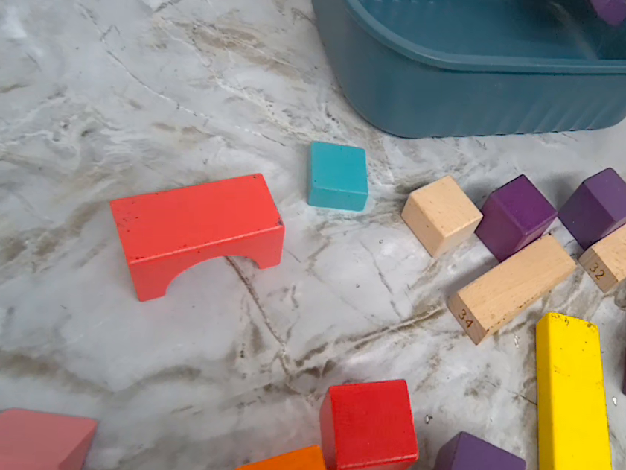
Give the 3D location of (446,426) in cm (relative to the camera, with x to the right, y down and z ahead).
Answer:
(5.7, 7.8, 20.5)

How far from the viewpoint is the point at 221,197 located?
222mm

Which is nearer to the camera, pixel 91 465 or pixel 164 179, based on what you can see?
pixel 91 465

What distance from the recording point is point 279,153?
0.274 meters

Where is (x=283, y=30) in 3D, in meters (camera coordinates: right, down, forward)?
(-0.014, -0.115, 0.325)

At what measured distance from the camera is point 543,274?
235 millimetres

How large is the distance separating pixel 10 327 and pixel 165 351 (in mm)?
53

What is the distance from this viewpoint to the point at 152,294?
0.725 ft

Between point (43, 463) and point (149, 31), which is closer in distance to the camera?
point (43, 463)

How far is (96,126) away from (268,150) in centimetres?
7.6

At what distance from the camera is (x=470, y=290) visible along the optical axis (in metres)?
0.226

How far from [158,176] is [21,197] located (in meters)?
0.051

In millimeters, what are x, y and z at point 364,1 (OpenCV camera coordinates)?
(37, -145, 348)

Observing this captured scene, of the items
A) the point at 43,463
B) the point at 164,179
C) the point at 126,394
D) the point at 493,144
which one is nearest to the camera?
the point at 43,463

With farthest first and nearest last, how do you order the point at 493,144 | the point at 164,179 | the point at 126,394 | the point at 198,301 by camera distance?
1. the point at 493,144
2. the point at 164,179
3. the point at 198,301
4. the point at 126,394

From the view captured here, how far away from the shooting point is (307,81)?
305 millimetres

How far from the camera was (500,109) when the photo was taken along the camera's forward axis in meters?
0.277

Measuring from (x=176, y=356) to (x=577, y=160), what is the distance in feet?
0.858

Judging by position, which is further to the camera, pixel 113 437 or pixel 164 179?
pixel 164 179

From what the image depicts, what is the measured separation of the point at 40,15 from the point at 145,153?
95mm

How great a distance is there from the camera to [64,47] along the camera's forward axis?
29.1 cm

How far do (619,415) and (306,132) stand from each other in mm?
214

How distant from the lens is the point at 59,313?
0.217m
